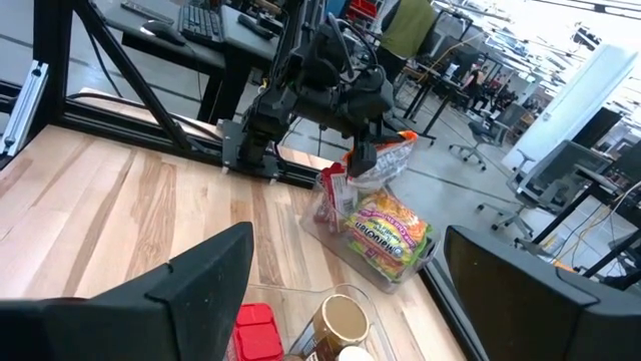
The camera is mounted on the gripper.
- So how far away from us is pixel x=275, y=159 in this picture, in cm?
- Approximately 77.1 cm
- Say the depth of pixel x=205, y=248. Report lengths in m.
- Approximately 0.083 m
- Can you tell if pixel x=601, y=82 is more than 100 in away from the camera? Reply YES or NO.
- YES
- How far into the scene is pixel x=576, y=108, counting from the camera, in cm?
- Approximately 449.6 cm
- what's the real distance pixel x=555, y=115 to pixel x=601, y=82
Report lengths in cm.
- Approximately 62.4 cm
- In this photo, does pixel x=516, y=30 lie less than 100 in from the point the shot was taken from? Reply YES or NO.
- NO
